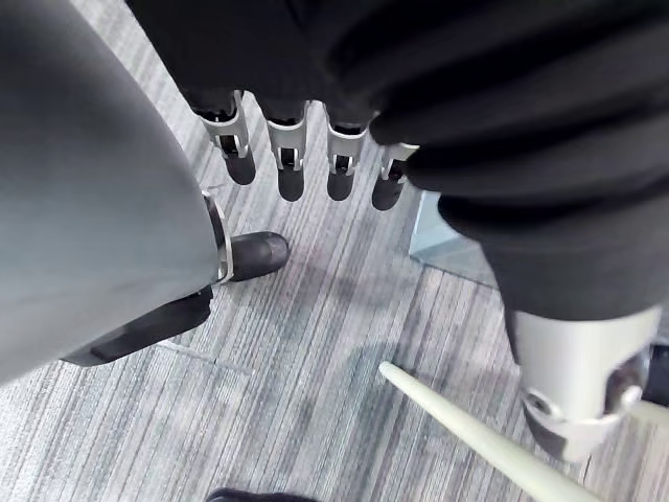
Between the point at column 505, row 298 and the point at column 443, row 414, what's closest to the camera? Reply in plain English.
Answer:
The point at column 505, row 298, by the look of it.
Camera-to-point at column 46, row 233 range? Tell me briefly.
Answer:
Close to 8.8cm.
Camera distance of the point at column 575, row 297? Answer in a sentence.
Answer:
I'd say 8.2cm.
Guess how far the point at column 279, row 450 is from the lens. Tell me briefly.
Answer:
About 50.0cm.
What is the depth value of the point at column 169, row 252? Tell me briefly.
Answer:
Close to 13.6cm.
